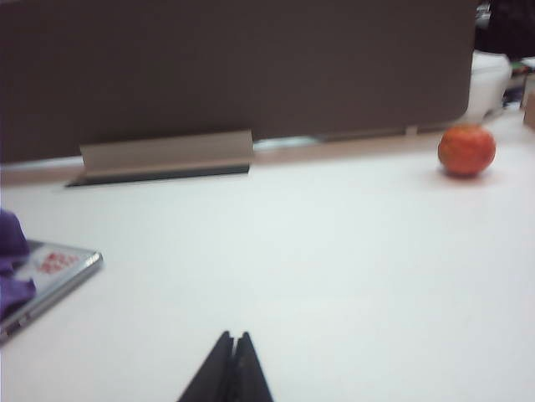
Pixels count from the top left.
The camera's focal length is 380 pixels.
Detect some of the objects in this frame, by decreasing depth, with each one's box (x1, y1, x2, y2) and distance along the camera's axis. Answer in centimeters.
- white plastic container: [461, 51, 512, 123], 76.2 cm
- black monitor: [0, 0, 476, 162], 75.2 cm
- red apple: [438, 124, 496, 176], 54.2 cm
- purple cloth: [0, 209, 36, 320], 45.9 cm
- silver laptop: [0, 240, 103, 344], 44.3 cm

